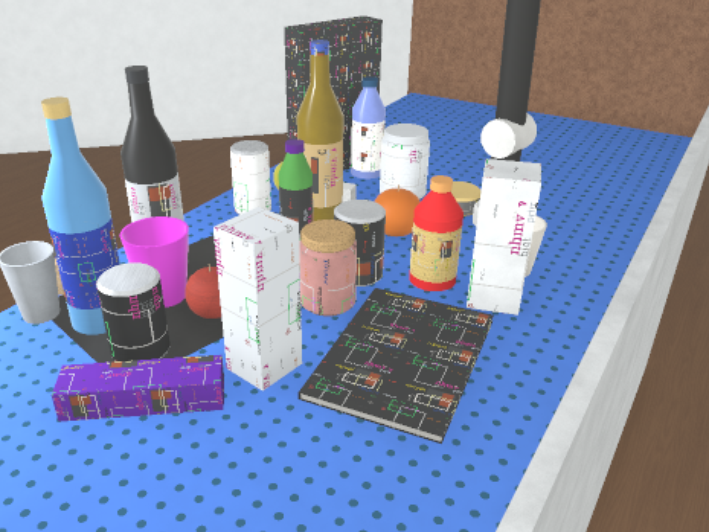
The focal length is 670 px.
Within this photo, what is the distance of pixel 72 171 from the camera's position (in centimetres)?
76.9

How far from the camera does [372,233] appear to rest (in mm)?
939

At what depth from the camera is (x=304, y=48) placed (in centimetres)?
119.5

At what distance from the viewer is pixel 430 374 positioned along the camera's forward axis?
0.797 metres

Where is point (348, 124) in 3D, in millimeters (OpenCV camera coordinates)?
(-13, -281, 1329)

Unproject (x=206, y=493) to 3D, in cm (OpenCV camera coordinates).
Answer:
(-14.5, 22.3, 64.6)

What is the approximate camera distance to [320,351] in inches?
33.36

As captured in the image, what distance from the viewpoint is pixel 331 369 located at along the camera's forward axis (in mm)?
799

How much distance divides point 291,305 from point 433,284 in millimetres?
277

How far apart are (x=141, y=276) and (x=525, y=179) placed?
48.2 centimetres

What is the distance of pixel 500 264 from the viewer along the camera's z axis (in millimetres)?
897

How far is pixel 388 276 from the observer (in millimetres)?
1010

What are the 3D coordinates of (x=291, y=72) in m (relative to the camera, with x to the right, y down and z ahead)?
(-0.116, -0.359, 1.238)

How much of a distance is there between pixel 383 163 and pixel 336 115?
189 millimetres

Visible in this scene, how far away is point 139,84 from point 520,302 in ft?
1.973

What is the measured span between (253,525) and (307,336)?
30.1 centimetres

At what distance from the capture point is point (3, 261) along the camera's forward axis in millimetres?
855
